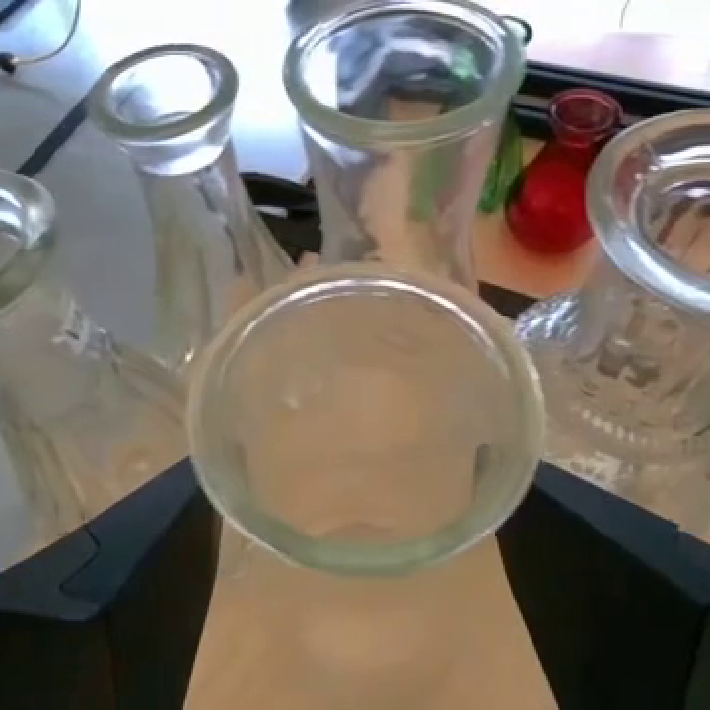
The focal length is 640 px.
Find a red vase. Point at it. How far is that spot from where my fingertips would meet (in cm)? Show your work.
Where the fingertips would meet: pixel (354, 473), depth ~ 11.0 cm
Red vase: pixel (547, 210), depth ~ 42.8 cm
Ahead = object depth - fingertip depth = 42.8 - 11.0 = 31.8 cm
Right of the fingertips ~ 15.9 cm
Down from the fingertips ~ -12.1 cm
Straight-line distance = sqrt(ahead**2 + right**2 + down**2) = sqrt(31.8**2 + 15.9**2 + (-12.1)**2) = 37.6 cm
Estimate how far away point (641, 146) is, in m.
0.115
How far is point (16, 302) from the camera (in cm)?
10.3
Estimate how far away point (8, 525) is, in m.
1.242
